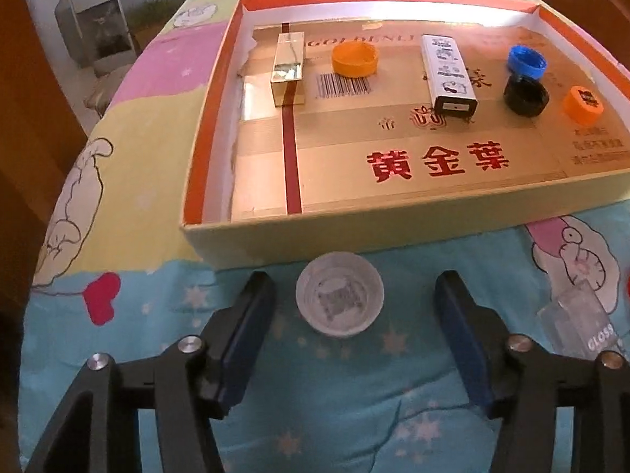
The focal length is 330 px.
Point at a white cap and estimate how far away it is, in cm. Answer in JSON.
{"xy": [340, 301], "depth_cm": 11.3}
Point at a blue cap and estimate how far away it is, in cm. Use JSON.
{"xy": [526, 62], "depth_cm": 21.8}
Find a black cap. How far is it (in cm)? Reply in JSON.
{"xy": [525, 97], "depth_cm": 18.5}
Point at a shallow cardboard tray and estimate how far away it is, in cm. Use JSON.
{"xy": [361, 235], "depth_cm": 11.9}
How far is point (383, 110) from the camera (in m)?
0.185
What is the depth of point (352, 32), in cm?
25.2
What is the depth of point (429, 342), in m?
0.111
